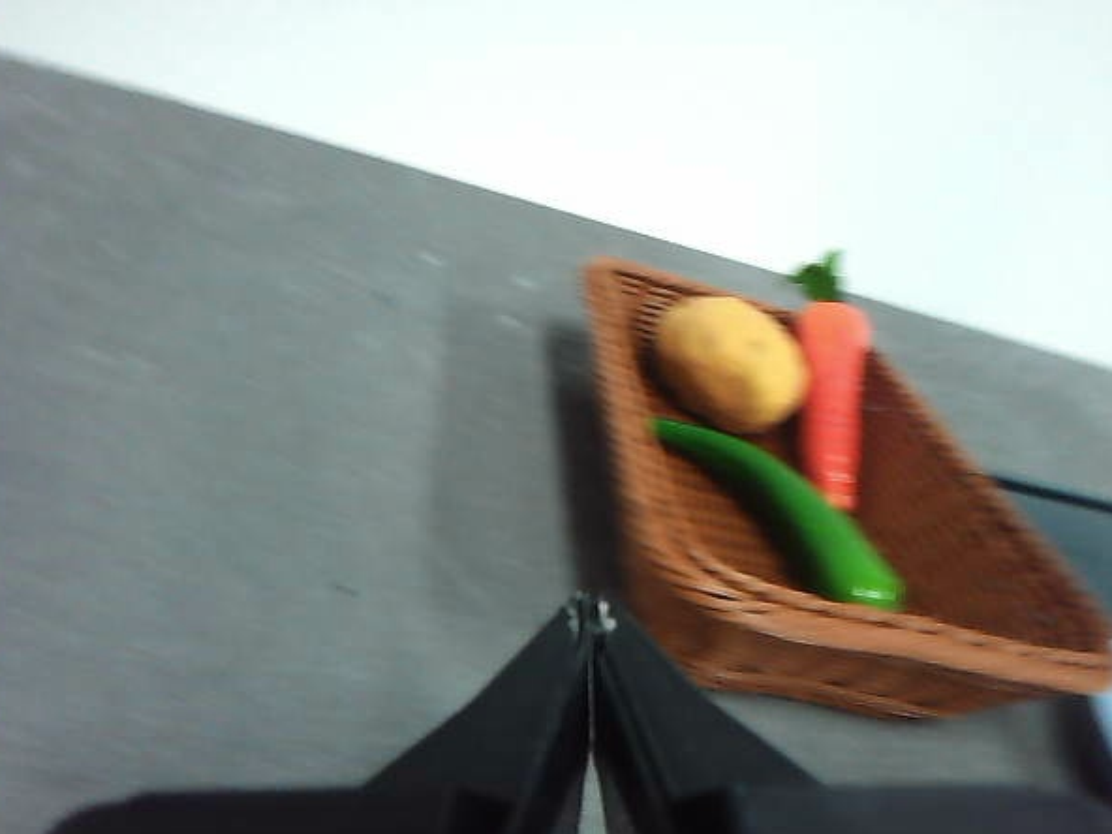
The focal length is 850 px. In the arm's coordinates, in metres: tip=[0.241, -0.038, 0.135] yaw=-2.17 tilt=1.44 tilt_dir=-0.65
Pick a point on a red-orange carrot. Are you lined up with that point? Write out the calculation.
Red-orange carrot: pixel (836, 387)
Where the gripper would land, going straight down: below the image
Error right in the image ≈ 0.155 m
Error up in the image ≈ 0.320 m
Image right, in the arm's axes = (cos(yaw), sin(yaw)) = (cos(-2.17), sin(-2.17)) = (-0.564, -0.826)
Image up, in the arm's axes = (-sin(yaw), cos(yaw)) = (0.826, -0.564)
Move = error right × image right + error up × image up = 0.155 × (-0.564, -0.826) + 0.320 × (0.826, -0.564) = (0.177, -0.309) m
Goal = tip + move = (0.241, -0.038) + (0.177, -0.309) = (0.418, -0.347) m
Distance to move = √(0.177² + (-0.309)²) = 0.356 m
Lined up (within 0.02 m)? 0.356 ≥ 0.02, so no
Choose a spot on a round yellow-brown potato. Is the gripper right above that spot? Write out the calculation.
Round yellow-brown potato: pixel (729, 359)
Where the gripper would land, going straight down: below the image
Error right in the image ≈ 0.092 m
Error up in the image ≈ 0.307 m
Image right, in the arm's axes = (cos(yaw), sin(yaw)) = (cos(-2.17), sin(-2.17)) = (-0.564, -0.826)
Image up, in the arm's axes = (-sin(yaw), cos(yaw)) = (0.826, -0.564)
Move = error right × image right + error up × image up = 0.092 × (-0.564, -0.826) + 0.307 × (0.826, -0.564) = (0.202, -0.249) m
Goal = tip + move = (0.241, -0.038) + (0.202, -0.249) = (0.443, -0.287) m
Distance to move = √(0.202² + (-0.249)²) = 0.321 m
Lined up (within 0.02 m)? 0.321 ≥ 0.02, so no
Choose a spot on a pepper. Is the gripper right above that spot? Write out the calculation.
Pepper: pixel (782, 506)
Where the gripper would land, going straight down: below the image
Error right in the image ≈ 0.118 m
Error up in the image ≈ 0.223 m
Image right, in the arm's axes = (cos(yaw), sin(yaw)) = (cos(-2.17), sin(-2.17)) = (-0.564, -0.826)
Image up, in the arm's axes = (-sin(yaw), cos(yaw)) = (0.826, -0.564)
Move = error right × image right + error up × image up = 0.118 × (-0.564, -0.826) + 0.223 × (0.826, -0.564) = (0.118, -0.223) m
Goal = tip + move = (0.241, -0.038) + (0.118, -0.223) = (0.359, -0.261) m
Distance to move = √(0.118² + (-0.223)²) = 0.252 m
Lined up (within 0.02 m)? 0.252 ≥ 0.02, so no
